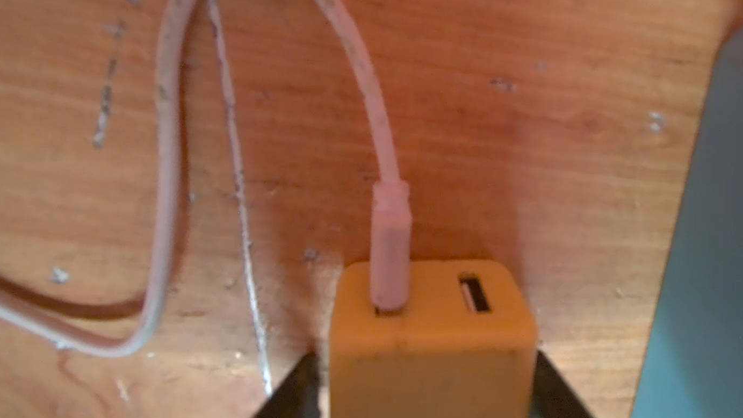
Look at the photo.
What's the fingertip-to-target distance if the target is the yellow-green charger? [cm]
roughly 2.8 centimetres
